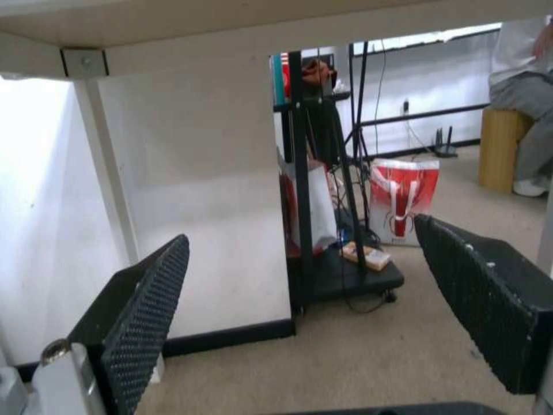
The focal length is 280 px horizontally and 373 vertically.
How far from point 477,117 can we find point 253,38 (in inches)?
120.53

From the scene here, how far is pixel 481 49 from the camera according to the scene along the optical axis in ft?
8.836

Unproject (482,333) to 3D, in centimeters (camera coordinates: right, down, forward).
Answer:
(6.0, 2.6, 8.1)

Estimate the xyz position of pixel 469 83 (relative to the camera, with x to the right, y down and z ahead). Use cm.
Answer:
(191.4, -96.7, 277.6)

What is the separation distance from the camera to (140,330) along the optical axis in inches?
3.34

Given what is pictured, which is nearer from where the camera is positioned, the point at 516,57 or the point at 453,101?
the point at 516,57

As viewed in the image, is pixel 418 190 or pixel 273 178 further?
pixel 418 190

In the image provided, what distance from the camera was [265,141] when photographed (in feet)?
2.591

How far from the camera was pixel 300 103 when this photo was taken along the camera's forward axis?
890mm

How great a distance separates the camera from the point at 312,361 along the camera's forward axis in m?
0.832

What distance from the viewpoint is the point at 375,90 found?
2753mm

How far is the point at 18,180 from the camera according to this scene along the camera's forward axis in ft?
2.535

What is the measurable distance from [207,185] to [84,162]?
0.342 m

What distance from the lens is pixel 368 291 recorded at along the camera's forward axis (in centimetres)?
98.2

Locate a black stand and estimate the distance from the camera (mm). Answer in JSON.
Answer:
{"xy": [303, 173], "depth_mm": 942}

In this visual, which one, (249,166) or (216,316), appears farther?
(216,316)

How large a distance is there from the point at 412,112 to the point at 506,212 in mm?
1510

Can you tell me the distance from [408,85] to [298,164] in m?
2.343
